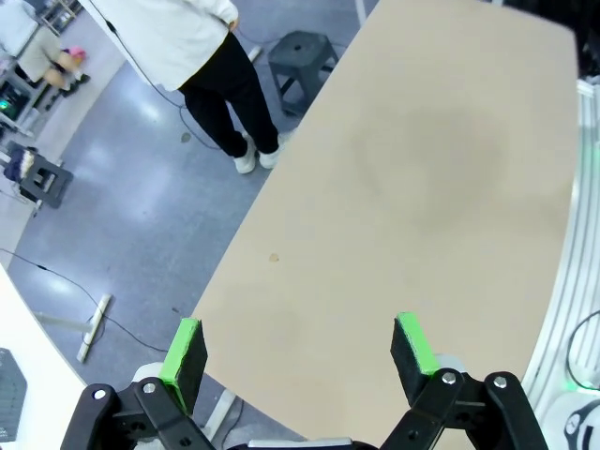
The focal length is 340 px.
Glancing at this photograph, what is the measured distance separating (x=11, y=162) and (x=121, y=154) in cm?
99.9

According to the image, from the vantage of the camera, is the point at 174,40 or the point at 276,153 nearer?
the point at 174,40

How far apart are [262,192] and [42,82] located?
4.58 metres

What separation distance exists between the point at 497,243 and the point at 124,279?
6.453ft

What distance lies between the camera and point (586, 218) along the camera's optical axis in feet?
1.97

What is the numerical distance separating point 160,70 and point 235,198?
0.85m

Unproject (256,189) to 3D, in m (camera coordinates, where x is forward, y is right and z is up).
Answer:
(1.806, -0.231, 0.220)

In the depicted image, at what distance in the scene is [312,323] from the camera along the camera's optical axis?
576mm

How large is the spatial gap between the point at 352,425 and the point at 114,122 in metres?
2.87

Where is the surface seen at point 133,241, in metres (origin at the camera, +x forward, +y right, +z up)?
(1.947, -1.032, -0.065)

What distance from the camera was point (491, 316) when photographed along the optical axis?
0.49 m

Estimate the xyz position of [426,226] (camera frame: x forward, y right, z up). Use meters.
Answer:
(0.579, 0.226, 0.008)

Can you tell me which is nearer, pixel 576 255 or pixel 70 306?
pixel 576 255

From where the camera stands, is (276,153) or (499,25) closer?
(499,25)

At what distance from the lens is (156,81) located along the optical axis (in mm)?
1165

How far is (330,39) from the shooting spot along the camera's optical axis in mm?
2100

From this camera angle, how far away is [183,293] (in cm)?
171.3

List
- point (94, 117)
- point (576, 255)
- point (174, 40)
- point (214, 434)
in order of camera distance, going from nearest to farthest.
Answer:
point (576, 255) < point (174, 40) < point (214, 434) < point (94, 117)

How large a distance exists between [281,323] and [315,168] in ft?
1.03

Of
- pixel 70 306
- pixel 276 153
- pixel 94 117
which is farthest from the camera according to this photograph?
pixel 94 117

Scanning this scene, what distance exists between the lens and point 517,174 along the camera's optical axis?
1.829 feet

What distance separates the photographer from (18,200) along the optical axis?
2.63 meters

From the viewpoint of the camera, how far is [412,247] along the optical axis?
57.2 centimetres
